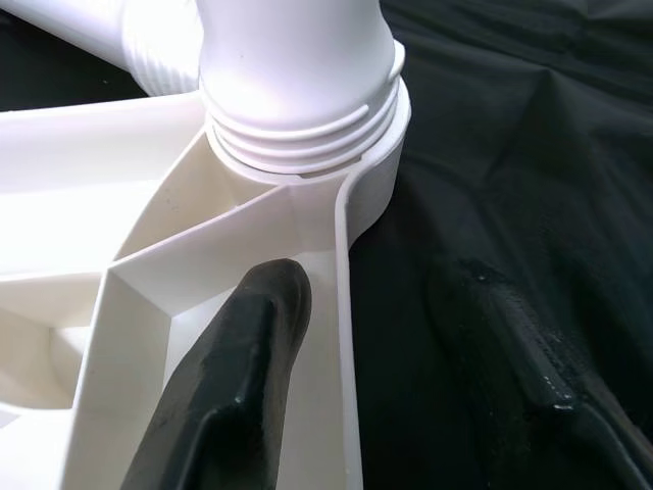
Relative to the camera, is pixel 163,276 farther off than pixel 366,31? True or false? True
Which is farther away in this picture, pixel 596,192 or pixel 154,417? pixel 596,192
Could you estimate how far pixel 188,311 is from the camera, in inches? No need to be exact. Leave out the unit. 5
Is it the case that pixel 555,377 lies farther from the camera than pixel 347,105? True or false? False
